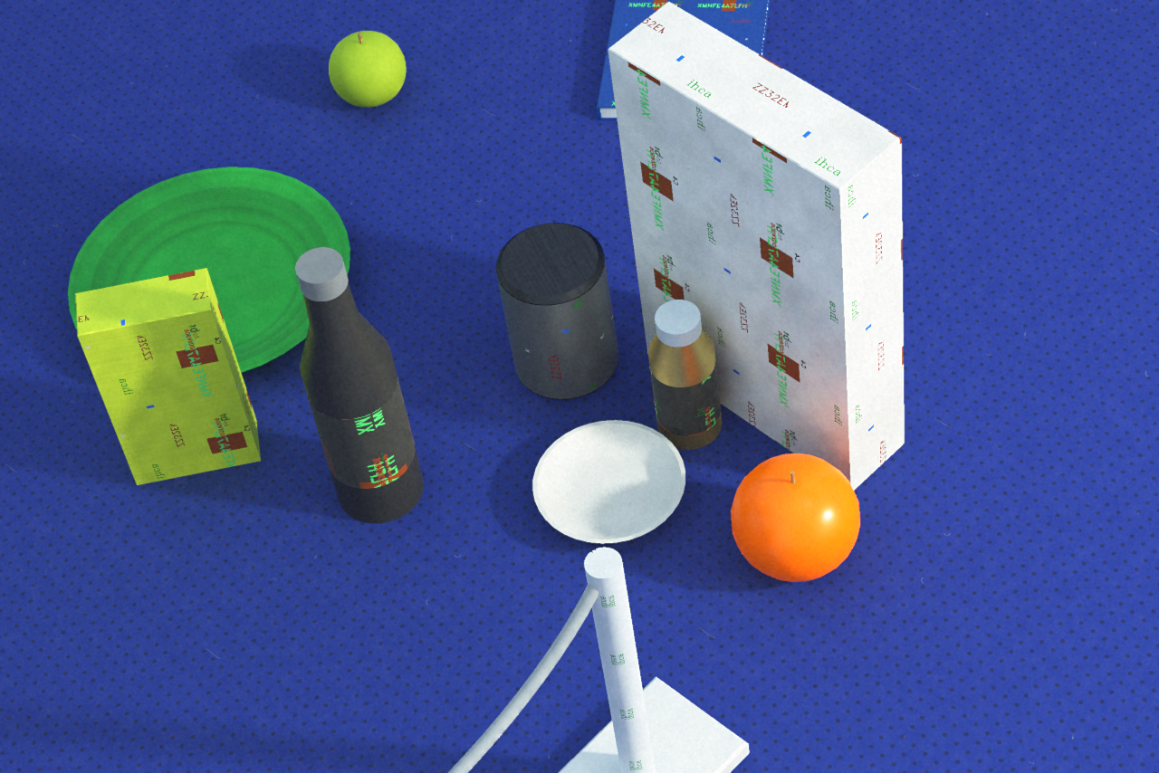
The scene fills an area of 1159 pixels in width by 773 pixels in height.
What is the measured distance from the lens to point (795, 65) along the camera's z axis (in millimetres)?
1976

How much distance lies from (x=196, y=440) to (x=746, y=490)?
388mm

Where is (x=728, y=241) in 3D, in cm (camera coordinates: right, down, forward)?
(9.4, -9.2, 162.1)

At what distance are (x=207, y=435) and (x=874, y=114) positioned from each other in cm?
56.4

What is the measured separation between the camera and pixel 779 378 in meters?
1.687

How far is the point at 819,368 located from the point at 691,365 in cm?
9.4

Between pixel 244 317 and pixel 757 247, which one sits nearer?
pixel 757 247

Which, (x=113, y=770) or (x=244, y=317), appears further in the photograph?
(x=244, y=317)

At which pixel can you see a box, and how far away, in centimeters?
(168, 376), 170.1 centimeters

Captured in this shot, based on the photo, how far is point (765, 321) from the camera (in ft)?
5.419

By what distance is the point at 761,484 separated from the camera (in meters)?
1.636

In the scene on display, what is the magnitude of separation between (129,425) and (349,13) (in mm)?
484

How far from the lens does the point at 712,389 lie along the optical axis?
1716 mm

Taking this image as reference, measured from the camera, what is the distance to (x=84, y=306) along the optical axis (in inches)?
65.80

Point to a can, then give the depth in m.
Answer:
(558, 310), 1.712 m

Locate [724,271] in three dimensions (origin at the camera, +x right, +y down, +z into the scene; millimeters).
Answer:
(94, -74, 1649)

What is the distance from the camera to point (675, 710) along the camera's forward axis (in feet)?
5.263

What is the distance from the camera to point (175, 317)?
5.441 ft

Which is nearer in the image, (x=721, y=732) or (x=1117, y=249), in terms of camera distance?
(x=721, y=732)
